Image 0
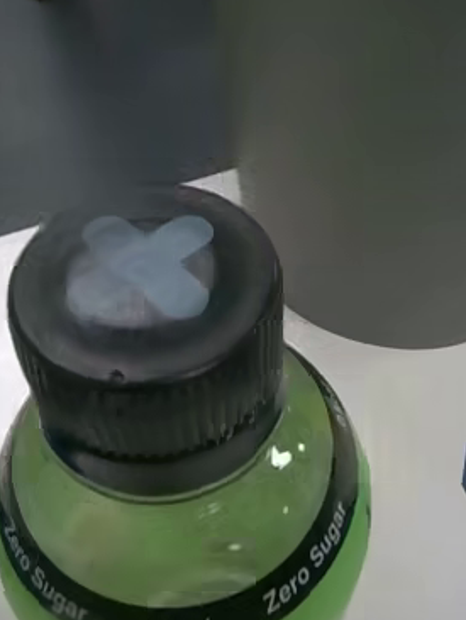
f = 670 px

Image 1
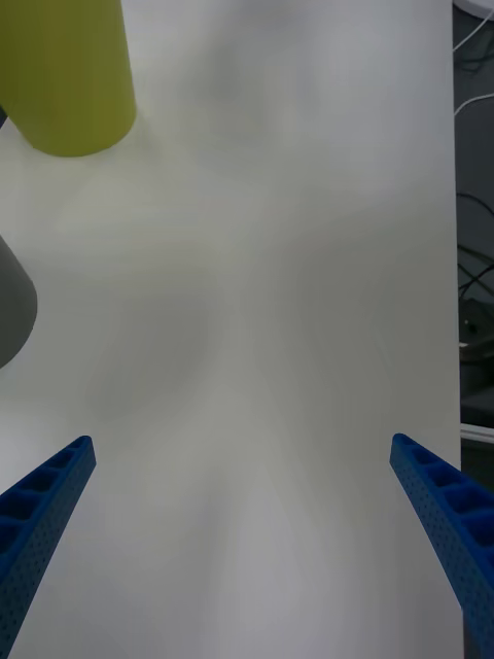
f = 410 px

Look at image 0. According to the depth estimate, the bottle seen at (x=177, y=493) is 8.0 cm from the camera.
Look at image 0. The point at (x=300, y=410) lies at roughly 10.0 cm from the camera.
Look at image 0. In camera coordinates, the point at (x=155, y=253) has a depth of 7.3 cm.
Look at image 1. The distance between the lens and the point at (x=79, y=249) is 46.1 cm.
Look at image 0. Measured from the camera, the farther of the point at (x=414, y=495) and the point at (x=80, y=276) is the point at (x=414, y=495).
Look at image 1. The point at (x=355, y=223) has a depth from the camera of 47.3 cm.
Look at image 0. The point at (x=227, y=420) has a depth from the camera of 7.3 cm.
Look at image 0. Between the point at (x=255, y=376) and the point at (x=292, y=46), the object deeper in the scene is the point at (x=292, y=46).
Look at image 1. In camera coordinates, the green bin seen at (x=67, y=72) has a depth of 41.9 cm.
